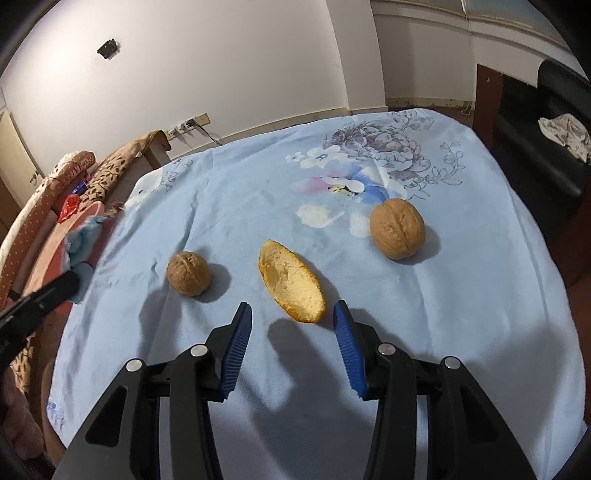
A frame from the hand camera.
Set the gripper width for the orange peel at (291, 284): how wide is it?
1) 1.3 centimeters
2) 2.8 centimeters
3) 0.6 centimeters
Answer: 2
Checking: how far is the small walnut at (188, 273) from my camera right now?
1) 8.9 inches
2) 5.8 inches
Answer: 2
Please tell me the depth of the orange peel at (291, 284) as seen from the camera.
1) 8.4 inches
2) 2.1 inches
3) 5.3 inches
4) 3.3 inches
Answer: 3
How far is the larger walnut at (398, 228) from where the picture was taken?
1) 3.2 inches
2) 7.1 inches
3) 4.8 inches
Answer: 3
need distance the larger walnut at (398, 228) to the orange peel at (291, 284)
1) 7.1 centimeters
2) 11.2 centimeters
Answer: 1
